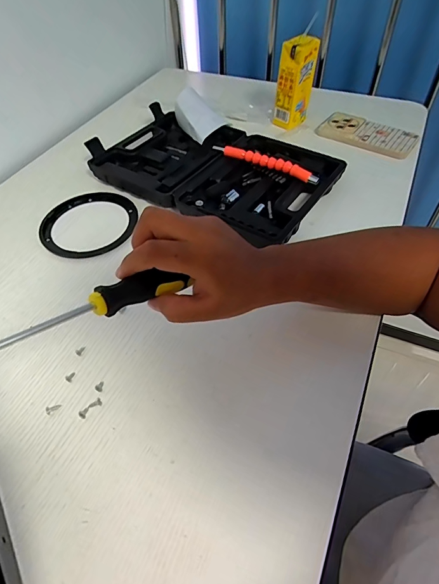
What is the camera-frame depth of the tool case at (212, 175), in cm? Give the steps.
Edge pixels: (85, 142), (309, 213)
Physical size parallel to the image plane: about 35.7 cm
Size in pixels = sqrt((309 - 85)^2 + (213 - 142)^2) = 235 px
Focal length: about 370 px
Depth = focal length * physical size / size in pixels = 370 * 35.7 / 235 = 56.2 cm
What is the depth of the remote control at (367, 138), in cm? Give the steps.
Edge pixels: (322, 122), (413, 148)
Physical size parallel to the image plane: about 15.9 cm
Size in pixels = sqrt((413 - 322)^2 + (148 - 122)^2) = 95 px
Depth = focal length * physical size / size in pixels = 370 * 15.9 / 95 = 61.9 cm
